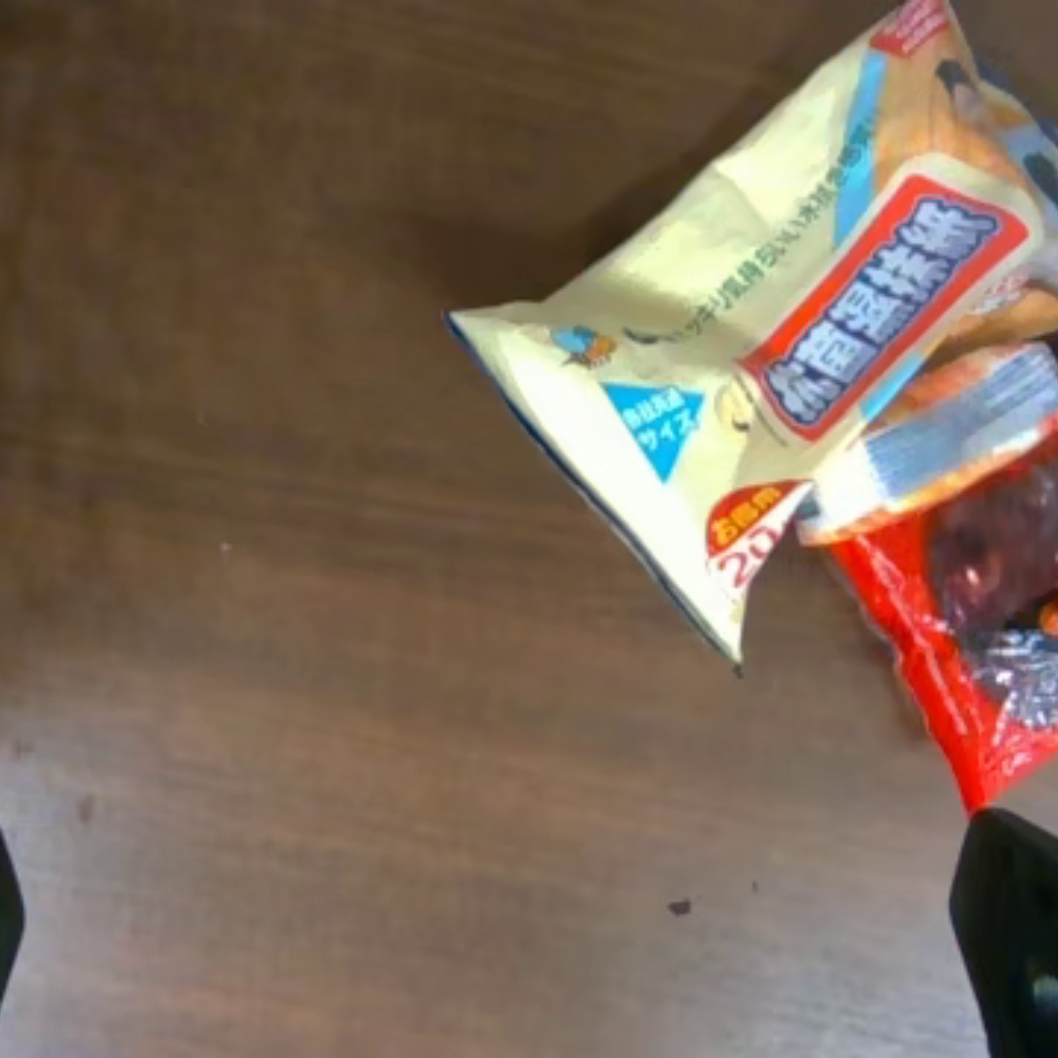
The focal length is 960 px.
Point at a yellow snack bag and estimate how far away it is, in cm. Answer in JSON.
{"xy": [865, 239], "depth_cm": 28.9}
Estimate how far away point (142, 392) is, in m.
0.334
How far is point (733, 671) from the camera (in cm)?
33.4
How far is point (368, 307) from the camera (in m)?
0.332
